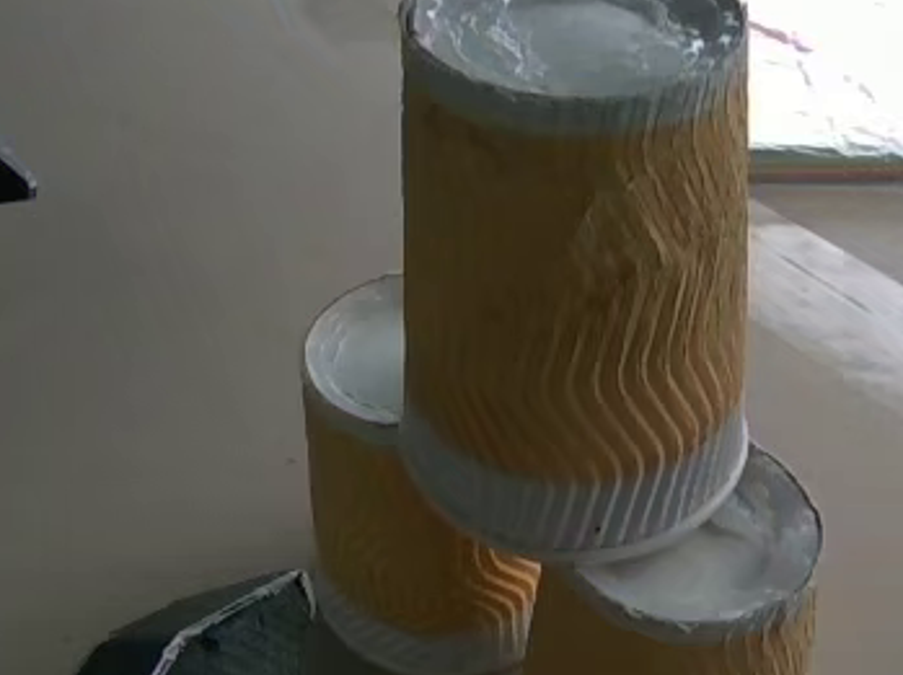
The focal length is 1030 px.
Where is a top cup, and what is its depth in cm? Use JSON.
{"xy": [575, 71], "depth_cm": 15.3}
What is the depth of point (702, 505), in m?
0.197
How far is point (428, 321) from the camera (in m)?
0.180
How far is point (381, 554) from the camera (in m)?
0.242
